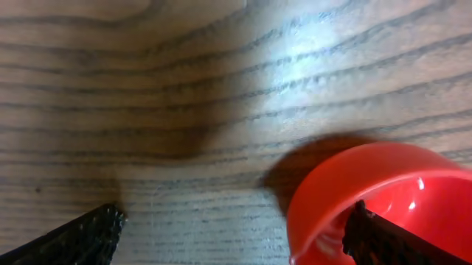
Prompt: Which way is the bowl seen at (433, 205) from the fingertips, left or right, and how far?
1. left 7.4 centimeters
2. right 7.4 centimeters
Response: 2. right 7.4 centimeters

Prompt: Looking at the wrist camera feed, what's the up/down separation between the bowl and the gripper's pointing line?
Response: Up 0.9 centimeters

